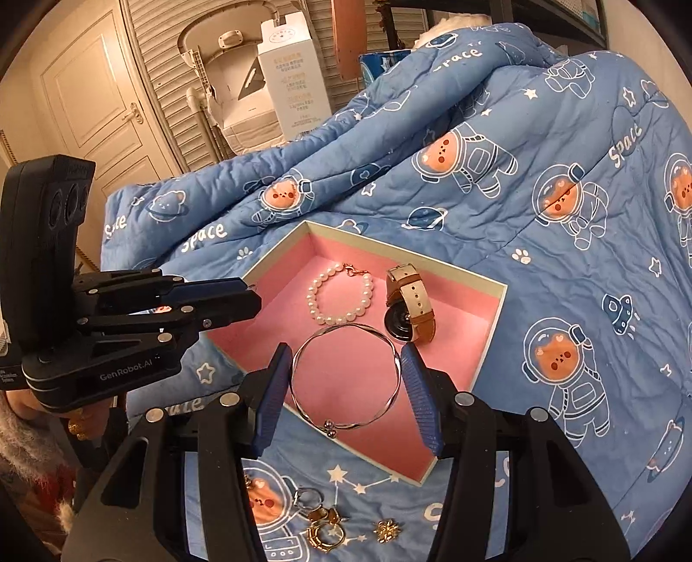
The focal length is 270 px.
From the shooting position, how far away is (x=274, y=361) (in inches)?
4.05

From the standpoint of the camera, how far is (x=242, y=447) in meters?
0.062

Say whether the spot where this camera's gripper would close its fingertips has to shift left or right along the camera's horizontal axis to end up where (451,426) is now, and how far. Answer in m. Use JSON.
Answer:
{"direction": "right", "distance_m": 0.031}

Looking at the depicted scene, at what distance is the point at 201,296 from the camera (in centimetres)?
14.0

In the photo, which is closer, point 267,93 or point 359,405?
point 359,405

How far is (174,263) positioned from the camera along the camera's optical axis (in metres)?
0.291

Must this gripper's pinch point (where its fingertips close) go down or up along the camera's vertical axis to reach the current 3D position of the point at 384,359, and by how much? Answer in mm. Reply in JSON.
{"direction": "down", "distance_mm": 27}

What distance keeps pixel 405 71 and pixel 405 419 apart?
0.433m

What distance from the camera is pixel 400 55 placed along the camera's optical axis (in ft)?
1.166

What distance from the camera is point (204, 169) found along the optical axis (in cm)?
30.6

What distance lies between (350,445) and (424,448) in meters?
0.052

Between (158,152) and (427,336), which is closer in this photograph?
(427,336)

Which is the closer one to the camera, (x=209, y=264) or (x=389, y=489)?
(x=389, y=489)

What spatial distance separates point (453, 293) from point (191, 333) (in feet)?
0.638

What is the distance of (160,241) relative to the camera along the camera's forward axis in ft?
0.966

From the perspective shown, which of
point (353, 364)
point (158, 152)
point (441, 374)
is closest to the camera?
point (441, 374)

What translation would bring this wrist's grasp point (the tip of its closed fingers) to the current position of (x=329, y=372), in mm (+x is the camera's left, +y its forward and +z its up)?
(14, 76, -38)

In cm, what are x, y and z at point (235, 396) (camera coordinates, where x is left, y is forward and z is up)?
(3.6, 7.7, -3.9)

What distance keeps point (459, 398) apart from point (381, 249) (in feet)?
0.548

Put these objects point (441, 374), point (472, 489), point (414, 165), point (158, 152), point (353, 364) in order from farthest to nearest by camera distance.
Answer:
point (158, 152) > point (414, 165) > point (353, 364) > point (441, 374) > point (472, 489)

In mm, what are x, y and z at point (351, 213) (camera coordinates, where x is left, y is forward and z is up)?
(-8, 336, 85)

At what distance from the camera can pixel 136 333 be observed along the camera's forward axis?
3.78 inches

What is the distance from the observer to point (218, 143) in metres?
1.053

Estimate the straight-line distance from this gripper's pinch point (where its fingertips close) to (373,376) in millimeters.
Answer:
81

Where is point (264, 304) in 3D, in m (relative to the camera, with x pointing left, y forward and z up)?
(0.081, 0.258, -0.026)

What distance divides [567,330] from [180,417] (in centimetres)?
27.7

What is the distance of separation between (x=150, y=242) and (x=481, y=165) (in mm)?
409
